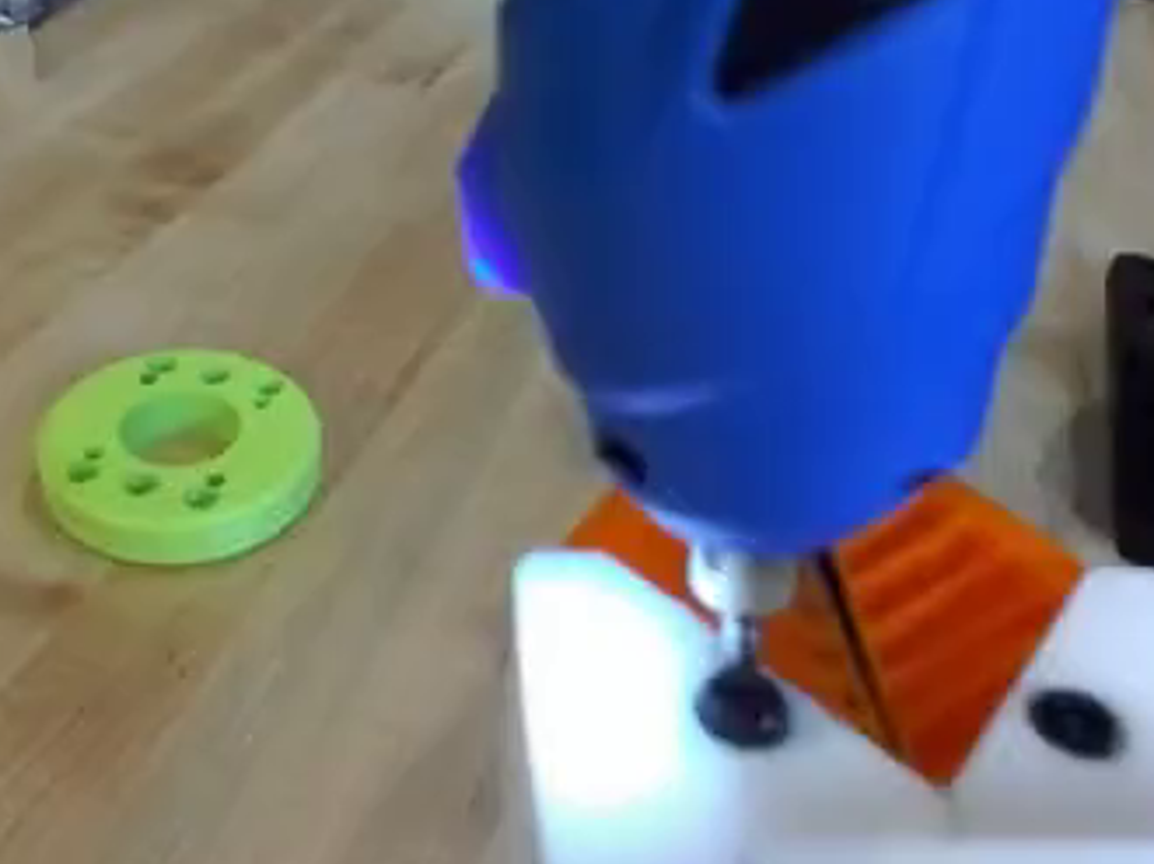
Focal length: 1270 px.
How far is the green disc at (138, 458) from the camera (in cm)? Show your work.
Actual size ≈ 8.6 cm
Endpoints: (36, 458), (319, 458)
Apparent size = 319 − 36 = 283 px
Distance = focal length × actual size ÷ apparent size = 1270 × 8.6 ÷ 283 = 38.6 cm
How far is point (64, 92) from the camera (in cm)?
62.8
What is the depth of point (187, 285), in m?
0.501
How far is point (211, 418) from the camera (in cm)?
42.1
